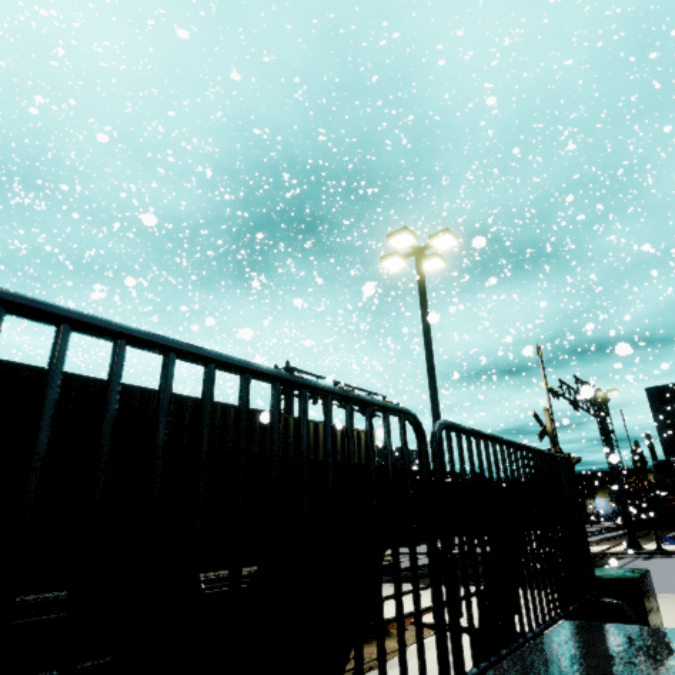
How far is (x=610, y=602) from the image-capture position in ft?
8.94

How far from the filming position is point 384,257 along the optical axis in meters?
14.3

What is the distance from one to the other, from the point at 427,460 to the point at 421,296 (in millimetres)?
12045

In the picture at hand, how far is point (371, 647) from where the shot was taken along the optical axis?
27.9 feet

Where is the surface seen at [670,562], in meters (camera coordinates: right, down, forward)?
(15.54, 10.56, 20.55)

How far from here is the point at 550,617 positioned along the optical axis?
2091 millimetres

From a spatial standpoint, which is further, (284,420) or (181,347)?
(284,420)

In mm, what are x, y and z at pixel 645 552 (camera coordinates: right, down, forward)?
(16579, 11606, 23709)

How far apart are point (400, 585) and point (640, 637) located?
78.8 inches

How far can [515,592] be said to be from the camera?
1.87m

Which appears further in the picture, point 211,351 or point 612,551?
point 612,551

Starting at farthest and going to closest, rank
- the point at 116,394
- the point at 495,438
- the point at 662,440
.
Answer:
the point at 662,440
the point at 495,438
the point at 116,394

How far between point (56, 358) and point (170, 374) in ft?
0.65

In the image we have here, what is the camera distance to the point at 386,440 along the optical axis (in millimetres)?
1431

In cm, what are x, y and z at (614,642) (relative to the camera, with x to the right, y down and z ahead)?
(143, 157, 228)

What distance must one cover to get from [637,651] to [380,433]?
149 inches

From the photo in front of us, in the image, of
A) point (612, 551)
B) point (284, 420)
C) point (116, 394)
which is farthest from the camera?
point (612, 551)

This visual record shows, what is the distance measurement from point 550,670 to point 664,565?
24002mm

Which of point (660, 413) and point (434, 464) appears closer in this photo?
point (434, 464)

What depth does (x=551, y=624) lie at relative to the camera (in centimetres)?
205

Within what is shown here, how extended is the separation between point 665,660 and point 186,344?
2.50m

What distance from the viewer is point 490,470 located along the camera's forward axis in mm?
1990

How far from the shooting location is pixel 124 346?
0.85 metres
